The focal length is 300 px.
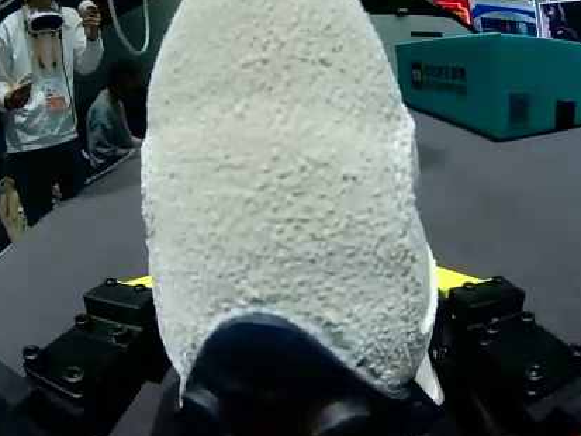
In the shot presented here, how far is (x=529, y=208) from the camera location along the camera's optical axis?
175 mm

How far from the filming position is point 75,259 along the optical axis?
0.699 feet

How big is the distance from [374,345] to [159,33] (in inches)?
111.30

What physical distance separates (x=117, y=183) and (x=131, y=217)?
0.162m

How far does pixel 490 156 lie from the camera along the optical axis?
27.3 cm

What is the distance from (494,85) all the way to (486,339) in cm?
36.2

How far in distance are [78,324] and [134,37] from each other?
2.897 m

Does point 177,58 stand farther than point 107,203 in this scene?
No

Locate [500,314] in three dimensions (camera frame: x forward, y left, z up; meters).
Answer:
(0.066, -0.057, -0.030)

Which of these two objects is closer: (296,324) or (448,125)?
(296,324)

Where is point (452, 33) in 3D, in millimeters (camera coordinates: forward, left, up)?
(2116, -1547, 1686)

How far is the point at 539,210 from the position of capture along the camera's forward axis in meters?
0.169

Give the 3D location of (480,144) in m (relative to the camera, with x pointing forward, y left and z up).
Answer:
(0.310, -0.238, 0.083)

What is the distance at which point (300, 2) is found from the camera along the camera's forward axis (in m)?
0.049

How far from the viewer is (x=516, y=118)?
0.954 ft

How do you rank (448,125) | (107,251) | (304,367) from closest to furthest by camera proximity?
(304,367) → (107,251) → (448,125)

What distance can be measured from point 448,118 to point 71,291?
537 mm

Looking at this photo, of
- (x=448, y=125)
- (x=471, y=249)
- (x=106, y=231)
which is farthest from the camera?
(x=448, y=125)

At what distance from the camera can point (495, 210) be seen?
0.612 feet

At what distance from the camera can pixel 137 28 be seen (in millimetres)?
2025

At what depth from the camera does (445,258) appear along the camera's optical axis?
0.526 ft

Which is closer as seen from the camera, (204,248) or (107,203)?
(204,248)

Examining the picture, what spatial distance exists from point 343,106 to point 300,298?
0.036m
